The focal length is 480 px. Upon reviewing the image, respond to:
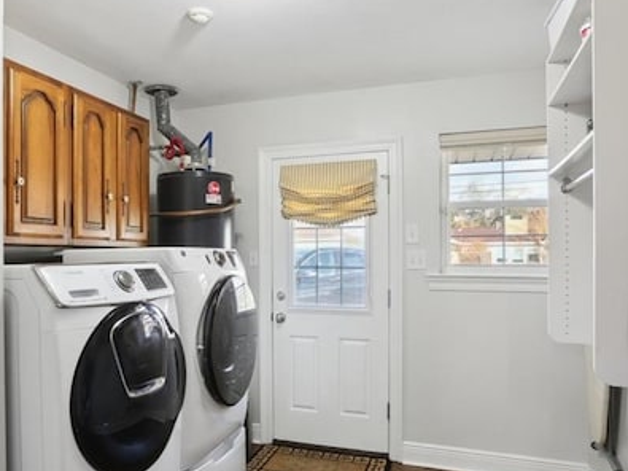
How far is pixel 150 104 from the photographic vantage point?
10.0 feet

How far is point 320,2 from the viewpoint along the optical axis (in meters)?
2.01

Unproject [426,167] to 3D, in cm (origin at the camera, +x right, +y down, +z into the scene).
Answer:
(66, -40, 299)

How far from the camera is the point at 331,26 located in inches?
87.7

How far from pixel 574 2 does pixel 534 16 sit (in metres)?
0.79

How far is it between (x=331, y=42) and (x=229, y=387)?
172 cm

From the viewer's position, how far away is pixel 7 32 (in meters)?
2.07

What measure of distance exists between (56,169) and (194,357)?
1038 millimetres

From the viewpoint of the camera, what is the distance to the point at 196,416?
195cm

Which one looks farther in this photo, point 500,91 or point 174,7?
point 500,91

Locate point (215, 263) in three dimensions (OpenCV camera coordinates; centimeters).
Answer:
(-48, 13, 223)

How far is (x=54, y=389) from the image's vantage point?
4.15 ft

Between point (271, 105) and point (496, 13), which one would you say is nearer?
point (496, 13)

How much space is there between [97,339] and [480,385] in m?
2.27

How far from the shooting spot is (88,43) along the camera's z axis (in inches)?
90.0

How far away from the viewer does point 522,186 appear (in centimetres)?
292

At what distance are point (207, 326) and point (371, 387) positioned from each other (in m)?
1.39

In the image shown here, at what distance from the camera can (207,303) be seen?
6.72ft

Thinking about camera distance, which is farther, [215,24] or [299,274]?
[299,274]

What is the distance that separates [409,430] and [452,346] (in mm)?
583

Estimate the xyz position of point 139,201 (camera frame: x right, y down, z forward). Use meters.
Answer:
(-0.99, -0.19, 2.61)
